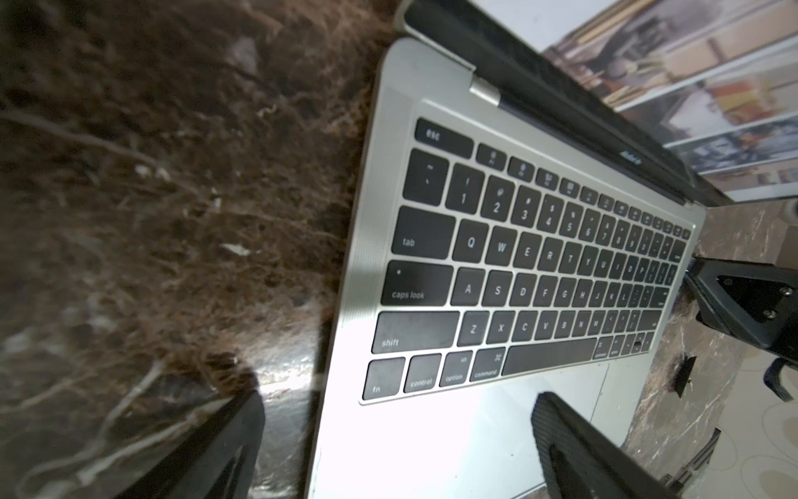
> lateral delta fingertips to the laptop near (528, 217)
Reply in plain English.
6.1 centimeters right, roughly.
> Depth to the laptop near (528, 217), please. Reply in plain English.
The laptop near (528, 217) sits about 12.9 centimeters away.
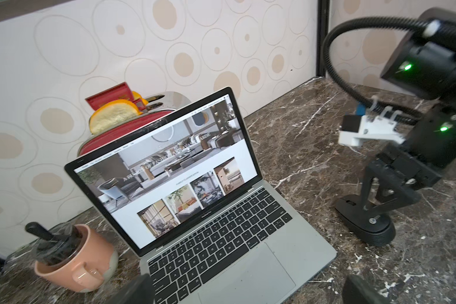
> lateral delta fingertips to the silver-grey laptop near (228, 248)
Reply in plain English.
3.3 centimeters left, roughly.
> Depth to the silver-grey laptop near (228, 248), please. Reply in plain English.
The silver-grey laptop near (228, 248) sits about 36.1 centimeters away.
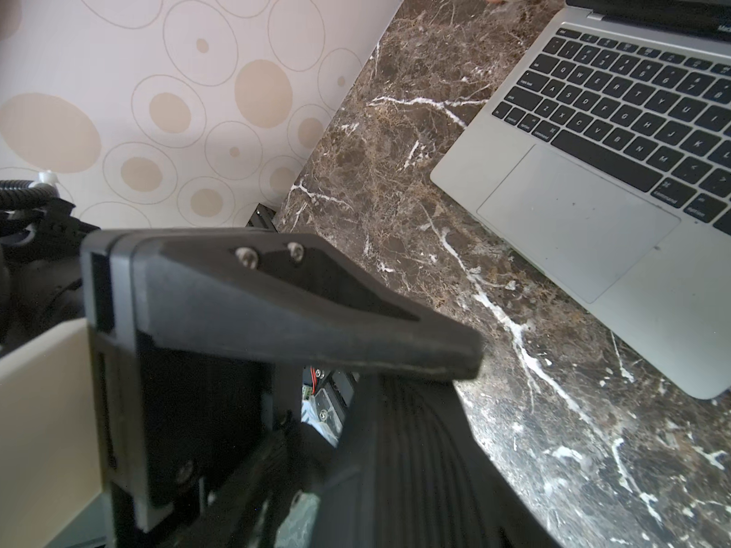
> lateral delta fingertips to the keyboard near (692, 128)
Reply in plain English.
24.9 centimeters right, roughly.
> Depth to the silver-grey laptop near (628, 160), please. Reply in plain English.
The silver-grey laptop near (628, 160) sits about 25.6 centimeters away.
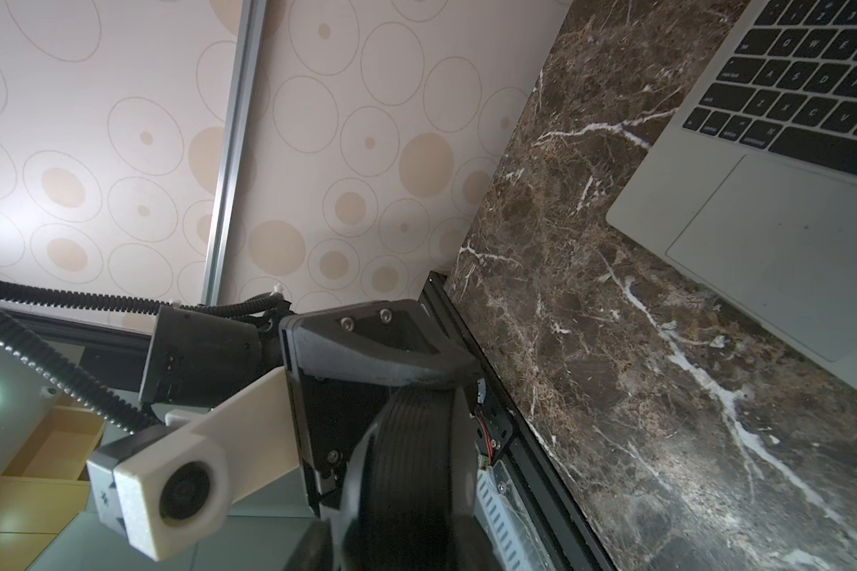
> lateral delta fingertips to the silver-grey laptop near (769, 195)
Reply in plain English.
27.2 centimeters right, roughly.
> Depth to the keyboard near (813, 94), please. Reply in plain English.
The keyboard near (813, 94) sits about 25.4 centimeters away.
